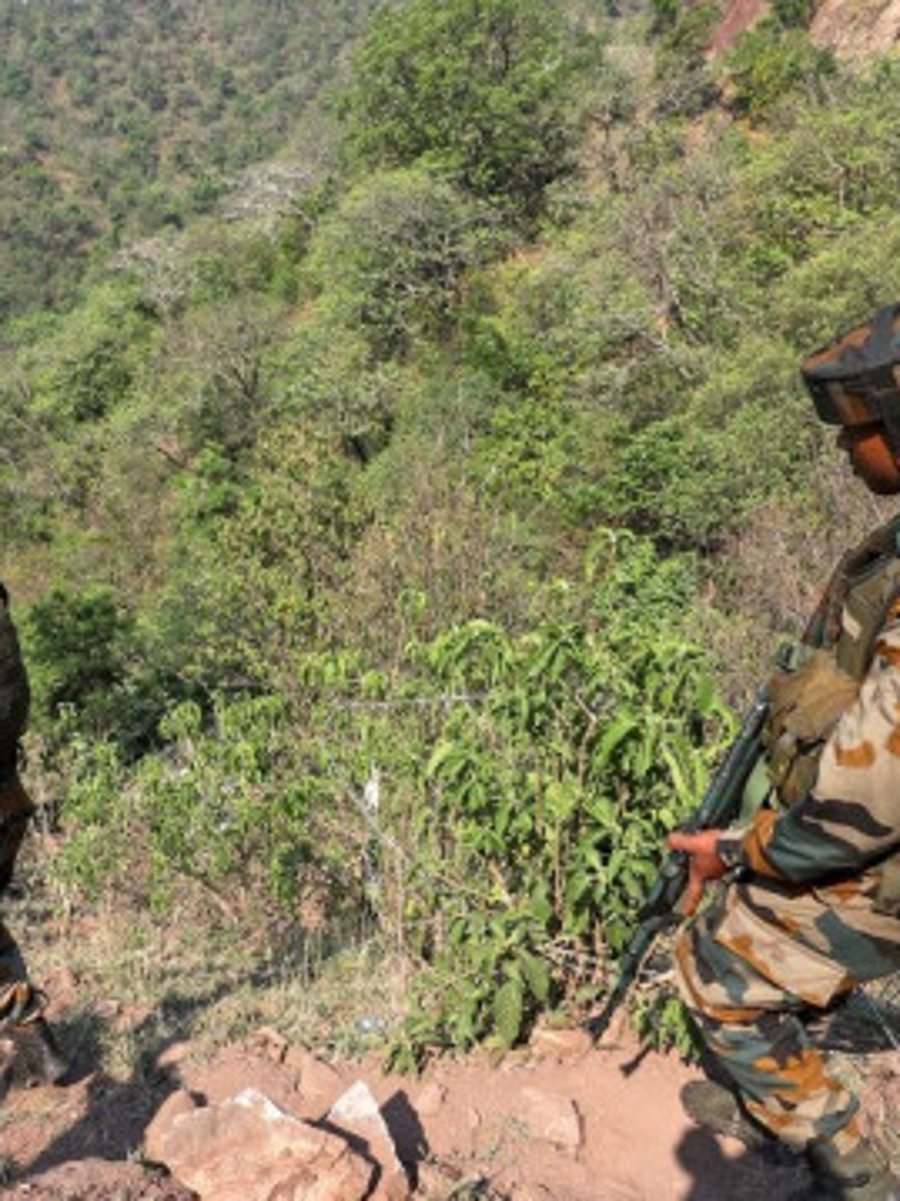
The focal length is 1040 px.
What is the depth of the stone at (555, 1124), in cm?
257.0
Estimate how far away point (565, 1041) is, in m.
2.834
